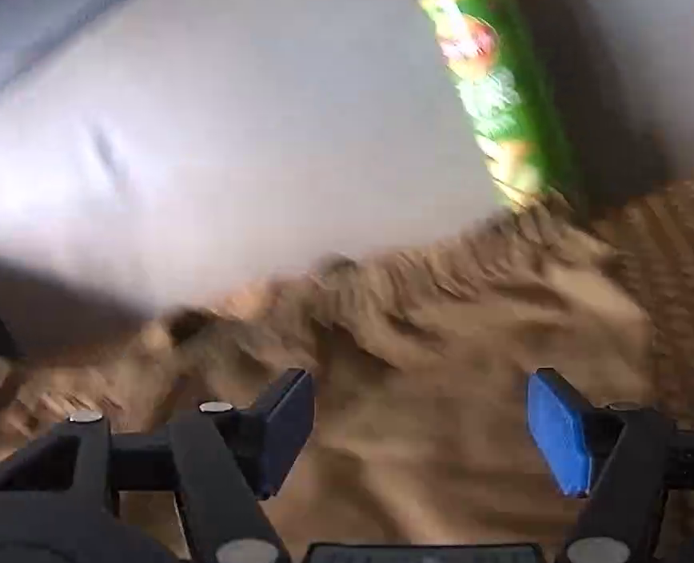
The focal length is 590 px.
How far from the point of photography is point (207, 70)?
502 mm

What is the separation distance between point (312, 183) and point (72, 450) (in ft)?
1.523

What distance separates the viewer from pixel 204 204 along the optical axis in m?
0.573

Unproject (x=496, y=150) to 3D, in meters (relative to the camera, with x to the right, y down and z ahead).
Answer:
(0.110, -0.097, 0.419)

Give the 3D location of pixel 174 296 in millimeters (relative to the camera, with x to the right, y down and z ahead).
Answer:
(-195, 19, 647)

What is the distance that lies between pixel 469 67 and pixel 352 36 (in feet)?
0.372

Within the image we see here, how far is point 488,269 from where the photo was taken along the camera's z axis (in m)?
0.436

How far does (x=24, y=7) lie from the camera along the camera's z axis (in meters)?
0.516

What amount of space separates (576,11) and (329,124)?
0.753 feet

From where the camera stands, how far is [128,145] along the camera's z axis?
56.1cm

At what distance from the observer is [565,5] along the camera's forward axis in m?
0.399

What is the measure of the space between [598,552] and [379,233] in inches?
19.31

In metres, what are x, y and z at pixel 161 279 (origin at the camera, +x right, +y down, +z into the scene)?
(-0.208, -0.001, 0.639)

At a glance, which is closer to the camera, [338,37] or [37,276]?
[338,37]

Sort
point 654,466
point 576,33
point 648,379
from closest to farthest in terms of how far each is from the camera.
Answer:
point 654,466 → point 648,379 → point 576,33

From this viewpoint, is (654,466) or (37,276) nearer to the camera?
(654,466)

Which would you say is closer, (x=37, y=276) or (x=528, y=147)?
(x=528, y=147)

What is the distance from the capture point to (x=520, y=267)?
42.0 cm

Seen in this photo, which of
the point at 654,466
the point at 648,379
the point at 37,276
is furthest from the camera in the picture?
the point at 37,276

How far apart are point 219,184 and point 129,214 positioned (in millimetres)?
122

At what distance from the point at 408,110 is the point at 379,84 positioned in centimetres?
3.3

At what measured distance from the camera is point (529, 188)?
0.421m

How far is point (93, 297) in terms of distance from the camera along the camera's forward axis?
2.248ft
